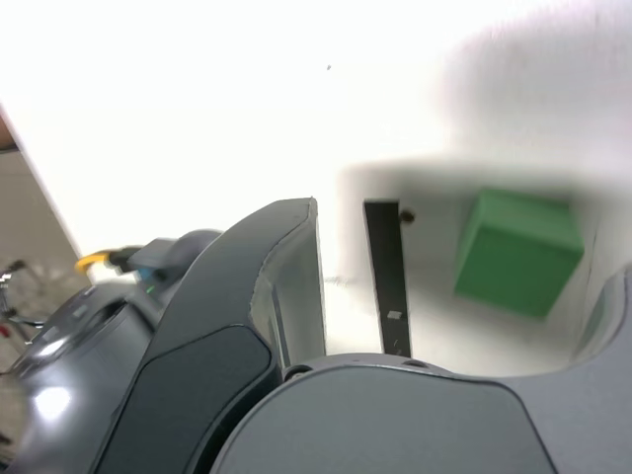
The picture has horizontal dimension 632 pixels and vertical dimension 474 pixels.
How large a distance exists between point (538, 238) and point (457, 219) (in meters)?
0.051

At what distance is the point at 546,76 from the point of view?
15.4cm

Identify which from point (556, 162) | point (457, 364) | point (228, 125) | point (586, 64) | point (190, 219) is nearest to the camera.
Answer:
point (586, 64)

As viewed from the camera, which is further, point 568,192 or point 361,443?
point 568,192

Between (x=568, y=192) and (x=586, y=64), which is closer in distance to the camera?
(x=586, y=64)

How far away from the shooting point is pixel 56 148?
0.285 m

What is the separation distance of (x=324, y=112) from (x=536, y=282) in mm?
126

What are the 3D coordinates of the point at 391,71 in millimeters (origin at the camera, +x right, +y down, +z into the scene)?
(36, -76, 175)

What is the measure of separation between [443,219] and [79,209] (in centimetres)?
28.4

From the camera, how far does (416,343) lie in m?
0.254

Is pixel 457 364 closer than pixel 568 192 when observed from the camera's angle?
No

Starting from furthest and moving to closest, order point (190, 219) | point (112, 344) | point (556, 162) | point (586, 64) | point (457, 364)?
point (190, 219) > point (457, 364) > point (112, 344) > point (556, 162) > point (586, 64)

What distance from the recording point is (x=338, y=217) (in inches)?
8.90

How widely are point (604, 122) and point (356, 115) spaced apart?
10.4cm

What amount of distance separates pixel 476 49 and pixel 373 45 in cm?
4.3

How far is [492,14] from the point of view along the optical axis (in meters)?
0.150

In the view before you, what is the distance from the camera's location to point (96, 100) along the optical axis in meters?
0.247

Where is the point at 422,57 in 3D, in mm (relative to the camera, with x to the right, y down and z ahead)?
(48, -79, 167)

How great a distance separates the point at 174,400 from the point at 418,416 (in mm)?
39

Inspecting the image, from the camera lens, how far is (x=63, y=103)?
0.259 meters

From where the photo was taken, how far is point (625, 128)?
0.154 meters

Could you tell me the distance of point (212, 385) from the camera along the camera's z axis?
6.4cm

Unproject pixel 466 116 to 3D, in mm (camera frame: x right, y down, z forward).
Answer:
(69, -55, 173)
